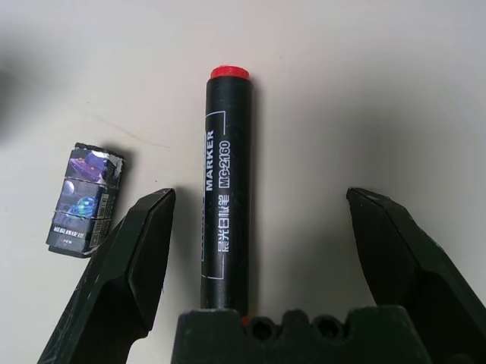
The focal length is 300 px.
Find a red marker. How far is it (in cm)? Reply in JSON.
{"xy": [225, 190], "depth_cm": 11.4}
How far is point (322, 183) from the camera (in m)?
0.122
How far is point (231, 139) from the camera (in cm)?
11.6
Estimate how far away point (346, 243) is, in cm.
12.2
